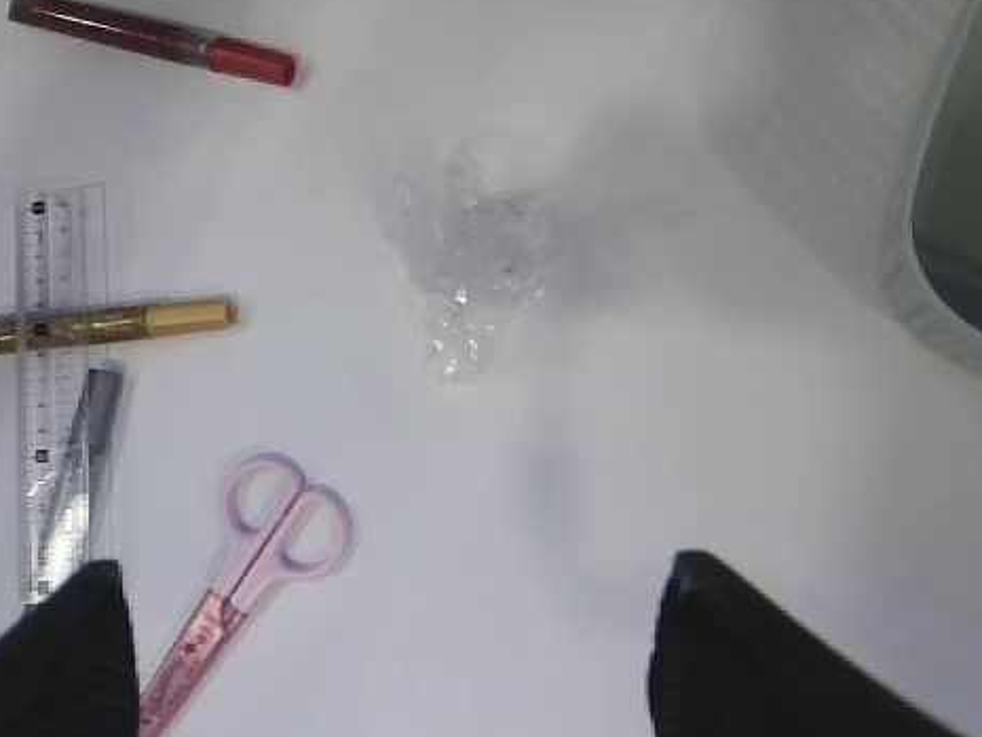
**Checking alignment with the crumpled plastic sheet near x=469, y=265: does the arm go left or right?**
right

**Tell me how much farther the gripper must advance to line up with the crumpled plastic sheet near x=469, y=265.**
27.1 cm

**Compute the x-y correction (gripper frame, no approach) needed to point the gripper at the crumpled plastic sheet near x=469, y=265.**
right 3.6 cm and down 5.3 cm

